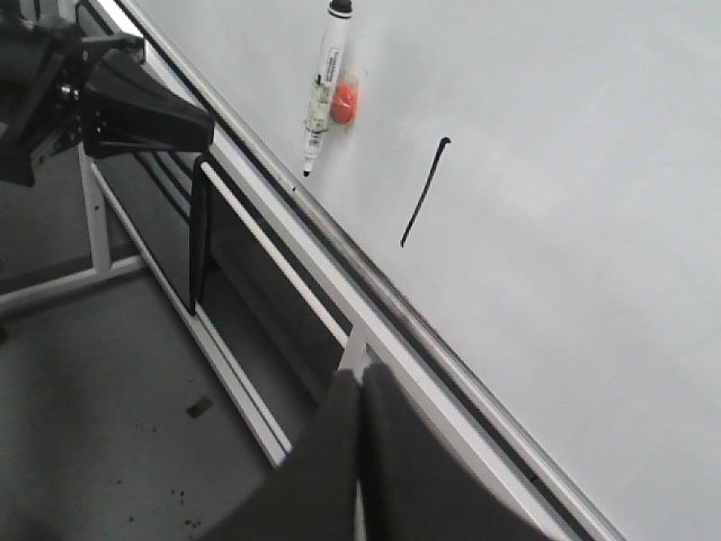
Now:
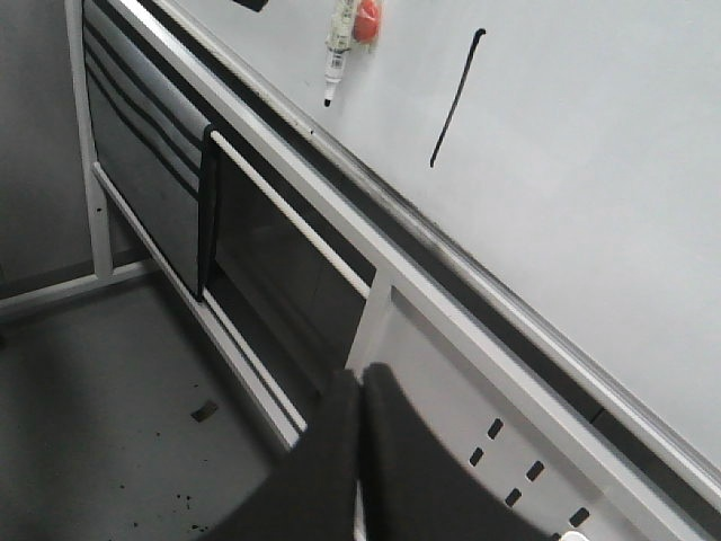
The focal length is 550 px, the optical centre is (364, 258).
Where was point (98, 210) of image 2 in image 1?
[96, 208]
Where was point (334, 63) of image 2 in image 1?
[311, 142]
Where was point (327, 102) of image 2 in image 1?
[306, 173]
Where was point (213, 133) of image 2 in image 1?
[203, 165]
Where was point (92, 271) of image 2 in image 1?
[91, 265]
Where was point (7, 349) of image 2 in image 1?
[8, 342]
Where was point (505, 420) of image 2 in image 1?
hidden
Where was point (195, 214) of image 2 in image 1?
[186, 236]
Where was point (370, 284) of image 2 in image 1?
[348, 335]
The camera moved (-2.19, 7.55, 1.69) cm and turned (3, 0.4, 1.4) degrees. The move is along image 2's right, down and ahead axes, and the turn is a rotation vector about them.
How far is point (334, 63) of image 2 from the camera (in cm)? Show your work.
Same point in image 1: (311, 142)
Lens distortion: small
Without the rotation = (311, 142) rotated by (-3, -0.4, -1.4) degrees = (305, 173)
Disparity in y = 173 - 63 = 110 px
Pixels from centre = 173 - 258 = -85 px
Depth = (focal length * move down - pixels from centre * move ahead) / disparity = (550 * 7.55 - (-85) * 1.69) / 110 = (4152.5 - (-143.65)) / 110 = 4296.15 / 110 = 39.1 cm
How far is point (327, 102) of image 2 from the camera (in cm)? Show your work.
Same point in image 1: (306, 173)
Lens distortion: small
Without the rotation = (306, 173) rotated by (-3, -0.4, -1.4) degrees = (301, 204)
Disparity in y = 204 - 102 = 102 px
Pixels from centre = 204 - 258 = -54 px
Depth = (focal length * move down - pixels from centre * move ahead) / disparity = (550 * 7.55 - (-54) * 1.69) / 102 = (4152.5 - (-91.26)) / 102 = 4243.76 / 102 = 41.6 cm
